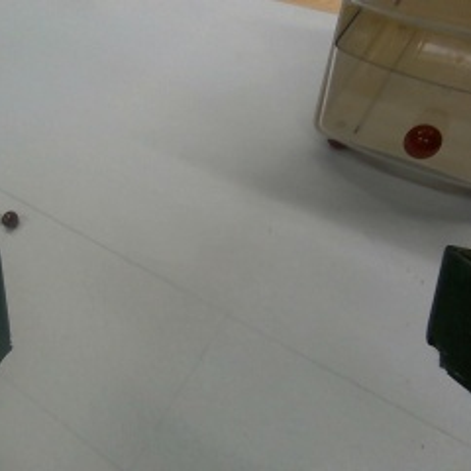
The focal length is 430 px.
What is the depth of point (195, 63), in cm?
36.0
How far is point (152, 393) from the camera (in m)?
0.21
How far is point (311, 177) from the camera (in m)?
0.28
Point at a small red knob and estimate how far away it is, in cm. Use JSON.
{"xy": [422, 140], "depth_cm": 21.5}
